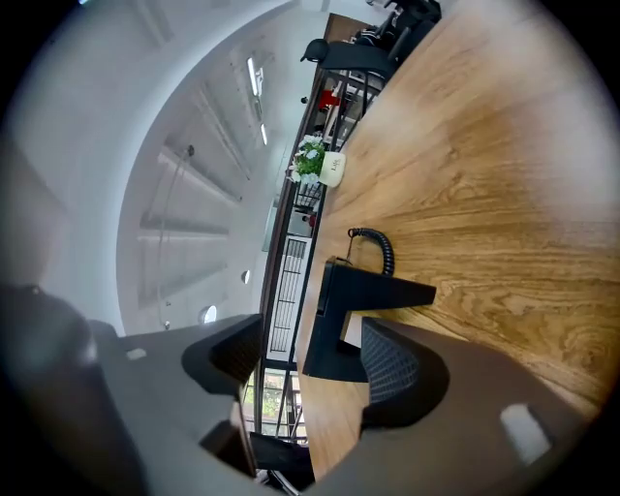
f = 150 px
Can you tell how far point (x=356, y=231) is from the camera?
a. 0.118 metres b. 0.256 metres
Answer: b.
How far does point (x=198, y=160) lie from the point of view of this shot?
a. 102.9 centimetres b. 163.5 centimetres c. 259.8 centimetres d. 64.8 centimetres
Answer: c.
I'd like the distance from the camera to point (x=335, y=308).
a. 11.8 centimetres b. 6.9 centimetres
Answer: a.
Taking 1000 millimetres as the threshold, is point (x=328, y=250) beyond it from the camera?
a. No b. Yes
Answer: a.
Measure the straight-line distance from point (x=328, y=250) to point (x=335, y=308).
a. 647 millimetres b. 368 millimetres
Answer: b.
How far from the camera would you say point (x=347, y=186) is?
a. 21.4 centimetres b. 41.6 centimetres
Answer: b.
